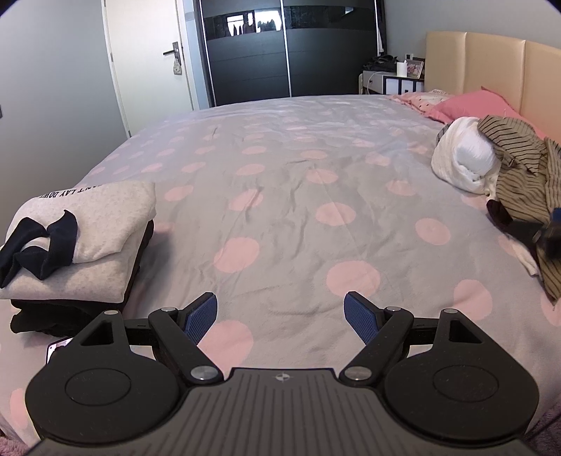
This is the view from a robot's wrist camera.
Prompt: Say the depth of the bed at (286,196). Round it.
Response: 0.49 m from the camera.

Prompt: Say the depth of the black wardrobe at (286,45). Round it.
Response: 1.91 m from the camera.

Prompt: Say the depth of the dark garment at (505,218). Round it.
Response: 0.35 m from the camera.

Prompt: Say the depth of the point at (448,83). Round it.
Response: 1.17 m from the camera.

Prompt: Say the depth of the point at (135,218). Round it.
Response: 0.28 m from the camera.

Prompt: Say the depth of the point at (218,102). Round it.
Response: 2.23 m from the camera.

